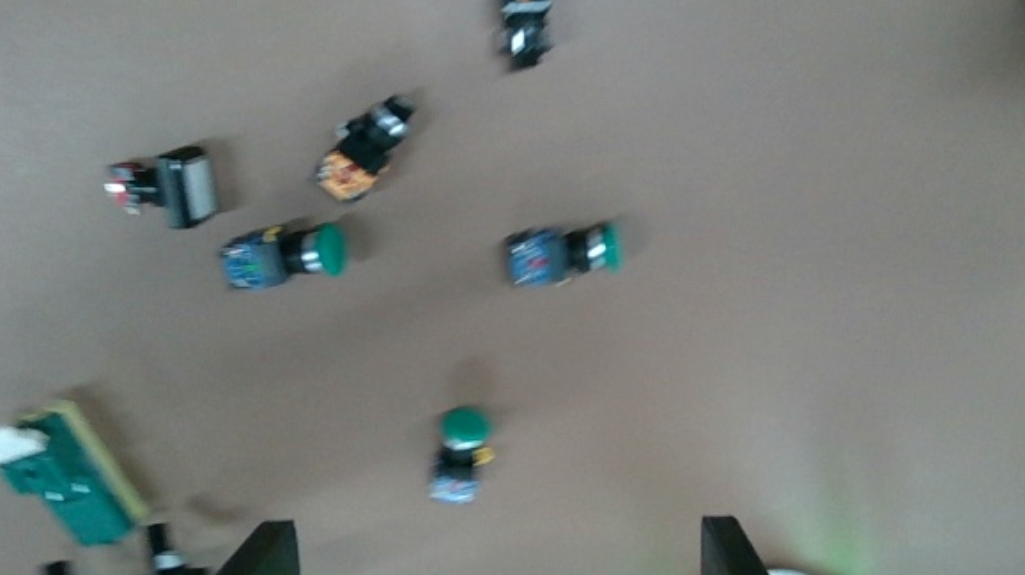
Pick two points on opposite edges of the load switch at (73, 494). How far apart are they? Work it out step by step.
Physical span ≈ 12.1 cm
Edges: (22, 420), (107, 543)
Span in pixels = √((107 - 22)² + (543 - 420)²) = 150 px
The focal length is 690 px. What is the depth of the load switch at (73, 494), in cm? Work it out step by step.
Depth = focal length · physical span / span in pixels = 690 · 12.1 / 150 = 55.7 cm
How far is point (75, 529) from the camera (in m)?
0.54
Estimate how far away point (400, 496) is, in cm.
60.0
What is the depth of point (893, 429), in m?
0.62
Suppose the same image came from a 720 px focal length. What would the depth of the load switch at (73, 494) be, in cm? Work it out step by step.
Depth = focal length · physical span / span in pixels = 720 · 12.1 / 150 = 58.1 cm
